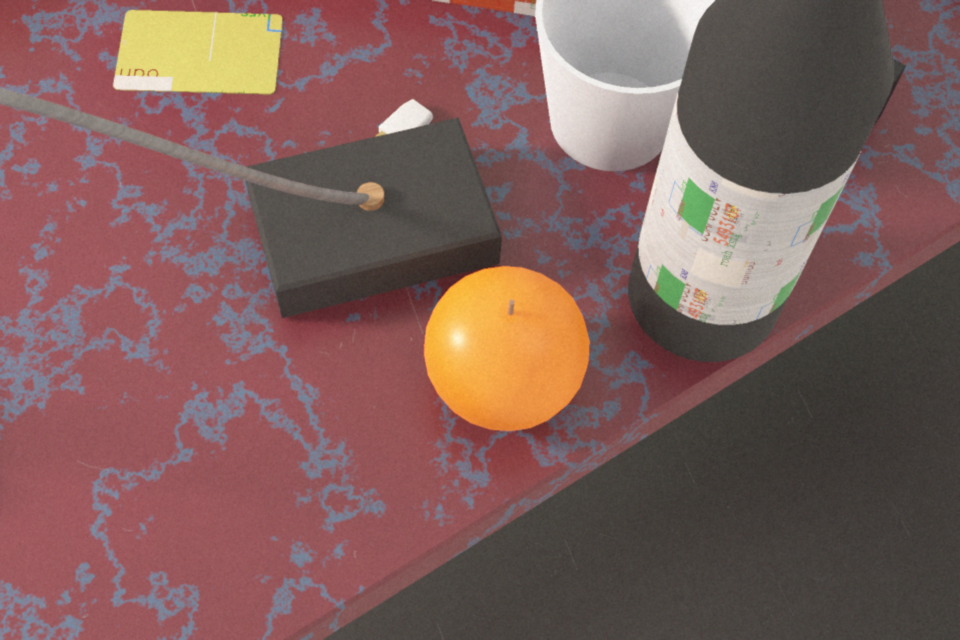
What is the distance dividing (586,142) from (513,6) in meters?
0.112

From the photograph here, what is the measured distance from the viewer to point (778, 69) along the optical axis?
1.538 ft

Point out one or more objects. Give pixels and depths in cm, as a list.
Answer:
- cup (615, 58): 71.4 cm

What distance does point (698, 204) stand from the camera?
0.542m

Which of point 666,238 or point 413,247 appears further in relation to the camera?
point 413,247

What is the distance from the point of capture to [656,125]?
0.654 m

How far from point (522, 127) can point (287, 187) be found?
16.3cm

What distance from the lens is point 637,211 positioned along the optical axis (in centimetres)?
68.7

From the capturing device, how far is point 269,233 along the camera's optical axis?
2.096 ft

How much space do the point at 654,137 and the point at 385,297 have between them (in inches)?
6.17

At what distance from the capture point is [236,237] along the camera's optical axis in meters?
0.672

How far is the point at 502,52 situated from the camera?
73.2cm

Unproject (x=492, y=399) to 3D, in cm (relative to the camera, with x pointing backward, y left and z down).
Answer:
(-58.0, -0.5, 3.5)

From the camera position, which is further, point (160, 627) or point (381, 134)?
point (381, 134)

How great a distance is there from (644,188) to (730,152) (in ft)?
0.625

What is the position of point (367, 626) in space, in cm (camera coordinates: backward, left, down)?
(-152.0, 12.8, 34.9)

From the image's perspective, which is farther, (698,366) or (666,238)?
(698,366)

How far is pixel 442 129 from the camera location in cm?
67.0
